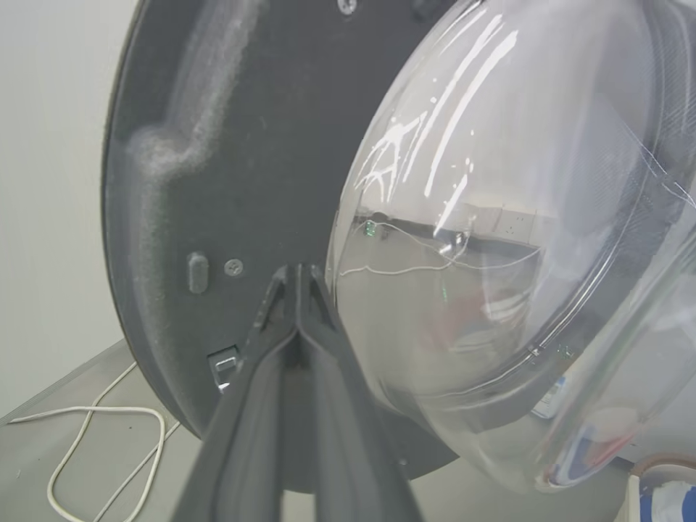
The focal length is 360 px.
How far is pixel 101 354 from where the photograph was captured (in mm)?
831

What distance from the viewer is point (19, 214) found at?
565mm

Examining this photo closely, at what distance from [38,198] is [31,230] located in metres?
0.064

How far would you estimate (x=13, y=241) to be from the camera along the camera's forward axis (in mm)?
573

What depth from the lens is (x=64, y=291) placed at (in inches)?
26.96

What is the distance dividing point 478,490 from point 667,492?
0.242 metres

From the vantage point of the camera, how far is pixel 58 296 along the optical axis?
67.8 cm

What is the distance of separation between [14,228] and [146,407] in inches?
17.15

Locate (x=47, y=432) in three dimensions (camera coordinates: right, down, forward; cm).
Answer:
(-62.3, 36.0, 67.3)

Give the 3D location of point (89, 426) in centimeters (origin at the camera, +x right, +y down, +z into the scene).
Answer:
(-53.5, 34.6, 68.6)

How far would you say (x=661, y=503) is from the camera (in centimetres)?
39.9

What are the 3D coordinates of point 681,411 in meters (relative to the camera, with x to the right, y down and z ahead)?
(0.429, 0.194, 0.479)

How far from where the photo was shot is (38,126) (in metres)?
0.533

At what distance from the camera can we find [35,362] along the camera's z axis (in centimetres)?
68.7

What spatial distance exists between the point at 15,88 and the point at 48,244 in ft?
0.925

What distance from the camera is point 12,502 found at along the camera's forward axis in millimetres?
546

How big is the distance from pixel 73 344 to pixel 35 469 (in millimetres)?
251

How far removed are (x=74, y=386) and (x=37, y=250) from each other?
1.205 ft
